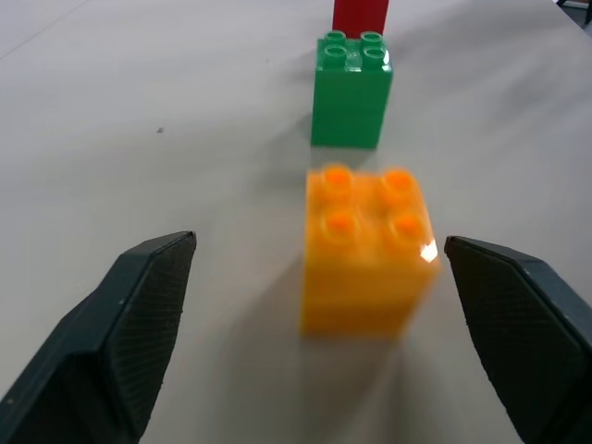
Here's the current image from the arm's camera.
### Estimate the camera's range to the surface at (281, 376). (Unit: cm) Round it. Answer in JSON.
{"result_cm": 10}

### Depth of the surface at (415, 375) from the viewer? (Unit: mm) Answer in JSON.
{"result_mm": 101}

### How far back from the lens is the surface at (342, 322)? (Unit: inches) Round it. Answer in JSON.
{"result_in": 4}

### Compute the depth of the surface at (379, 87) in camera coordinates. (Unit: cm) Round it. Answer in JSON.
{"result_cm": 16}

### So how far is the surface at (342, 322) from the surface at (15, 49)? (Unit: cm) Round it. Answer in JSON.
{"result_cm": 30}

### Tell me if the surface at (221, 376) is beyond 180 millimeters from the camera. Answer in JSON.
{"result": false}

